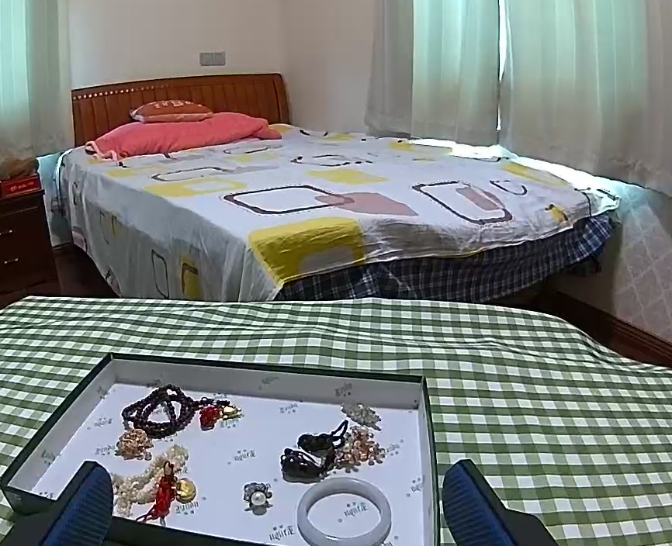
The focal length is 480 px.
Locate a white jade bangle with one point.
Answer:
(344,513)

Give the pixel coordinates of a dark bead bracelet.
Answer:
(157,410)

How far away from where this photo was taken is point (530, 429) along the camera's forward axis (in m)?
0.428

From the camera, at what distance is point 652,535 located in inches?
11.40

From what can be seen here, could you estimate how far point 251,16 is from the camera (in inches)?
110.06

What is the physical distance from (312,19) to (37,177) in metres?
1.825

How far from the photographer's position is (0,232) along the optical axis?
1.864 metres

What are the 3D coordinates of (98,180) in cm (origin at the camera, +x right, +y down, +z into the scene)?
(-84.7, -36.3, 157.7)

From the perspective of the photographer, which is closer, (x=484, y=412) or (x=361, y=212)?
(x=484, y=412)

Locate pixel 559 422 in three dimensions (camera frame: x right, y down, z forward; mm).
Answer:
(234, 143, 436)

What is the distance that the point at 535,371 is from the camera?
0.520 m

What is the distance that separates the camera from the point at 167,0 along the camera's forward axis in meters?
2.430

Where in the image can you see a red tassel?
(162, 502)

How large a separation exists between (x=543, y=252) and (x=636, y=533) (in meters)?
1.100

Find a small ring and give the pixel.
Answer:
(256, 494)

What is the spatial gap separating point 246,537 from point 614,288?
1770 mm

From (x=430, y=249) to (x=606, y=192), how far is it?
42.01 inches

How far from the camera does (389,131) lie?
2.309 meters

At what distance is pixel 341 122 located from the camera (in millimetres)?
2710

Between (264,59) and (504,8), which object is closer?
(504,8)

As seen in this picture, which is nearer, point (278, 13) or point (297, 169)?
point (297, 169)
